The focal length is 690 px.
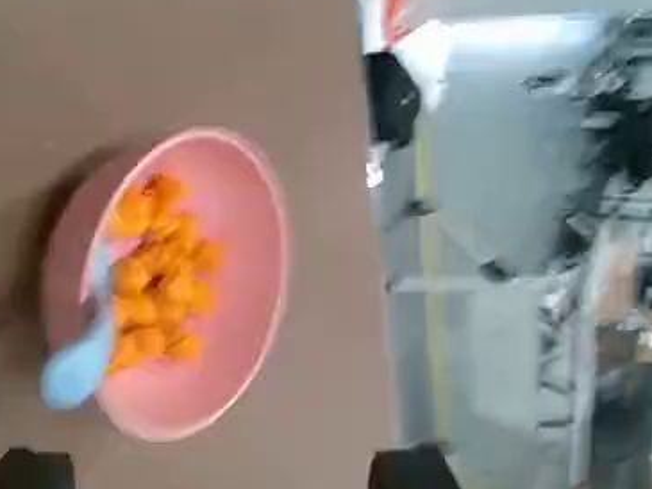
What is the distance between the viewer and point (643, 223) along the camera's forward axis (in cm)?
673.8

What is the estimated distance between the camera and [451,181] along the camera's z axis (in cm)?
358.9

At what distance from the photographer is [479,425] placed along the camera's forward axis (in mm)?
2903

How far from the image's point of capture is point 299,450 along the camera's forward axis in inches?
20.69

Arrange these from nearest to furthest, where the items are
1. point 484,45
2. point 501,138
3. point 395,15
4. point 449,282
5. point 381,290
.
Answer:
point 381,290
point 395,15
point 449,282
point 484,45
point 501,138

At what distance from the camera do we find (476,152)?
12.874 feet

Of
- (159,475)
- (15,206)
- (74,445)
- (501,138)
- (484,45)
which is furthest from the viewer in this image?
(501,138)

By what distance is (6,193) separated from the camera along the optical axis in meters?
0.267

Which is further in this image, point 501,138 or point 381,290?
point 501,138

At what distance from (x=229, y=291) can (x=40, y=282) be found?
101mm

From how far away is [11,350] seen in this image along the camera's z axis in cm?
27.9

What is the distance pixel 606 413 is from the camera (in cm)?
257.6

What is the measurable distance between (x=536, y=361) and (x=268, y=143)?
7.899 ft

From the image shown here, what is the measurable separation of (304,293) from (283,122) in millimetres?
127

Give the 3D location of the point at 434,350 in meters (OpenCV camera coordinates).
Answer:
(0.435, 0.429, 2.834)

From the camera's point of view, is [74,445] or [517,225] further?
[517,225]

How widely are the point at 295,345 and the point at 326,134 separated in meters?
0.154

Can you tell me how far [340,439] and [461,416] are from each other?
245.8 cm

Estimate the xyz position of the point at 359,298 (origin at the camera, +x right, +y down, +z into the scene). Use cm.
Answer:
(2.8, 4.6, 59.3)

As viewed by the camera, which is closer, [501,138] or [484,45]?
[484,45]

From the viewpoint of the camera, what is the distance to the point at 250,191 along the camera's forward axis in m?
0.334

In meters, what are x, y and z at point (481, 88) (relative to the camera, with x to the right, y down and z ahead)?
(0.854, -0.867, 3.905)

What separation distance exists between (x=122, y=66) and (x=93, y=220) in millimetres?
104
